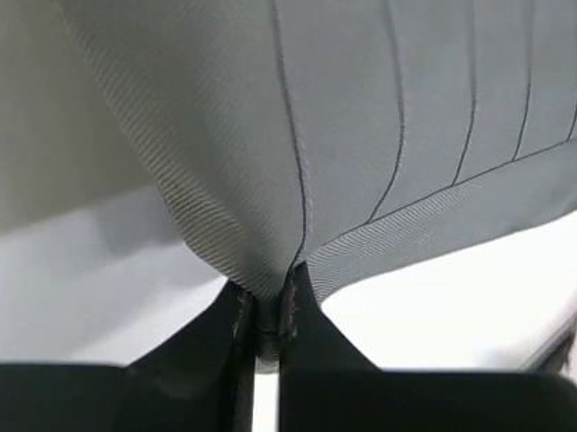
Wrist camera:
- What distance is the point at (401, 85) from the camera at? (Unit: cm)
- Approx. 17.1 cm.
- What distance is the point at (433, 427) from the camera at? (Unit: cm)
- Approx. 3.2 cm.
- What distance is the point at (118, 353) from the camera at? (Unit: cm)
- Approx. 18.0 cm.
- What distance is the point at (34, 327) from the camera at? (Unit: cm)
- Approx. 15.4 cm.
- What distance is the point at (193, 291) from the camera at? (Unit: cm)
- Approx. 19.0 cm.
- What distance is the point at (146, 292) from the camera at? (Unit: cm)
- Approx. 17.6 cm.
